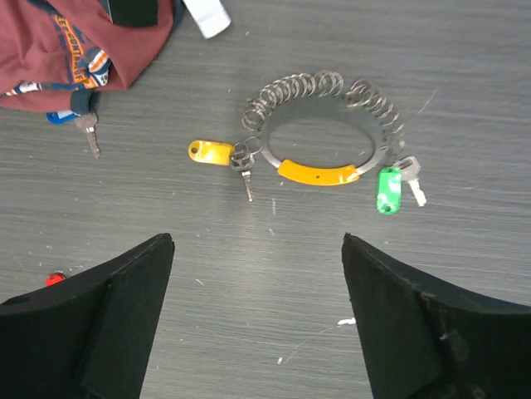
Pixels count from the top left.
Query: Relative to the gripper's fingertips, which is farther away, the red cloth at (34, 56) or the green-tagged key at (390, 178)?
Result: the red cloth
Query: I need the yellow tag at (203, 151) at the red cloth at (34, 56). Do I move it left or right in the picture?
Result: left
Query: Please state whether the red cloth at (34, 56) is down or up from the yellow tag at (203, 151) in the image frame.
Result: up
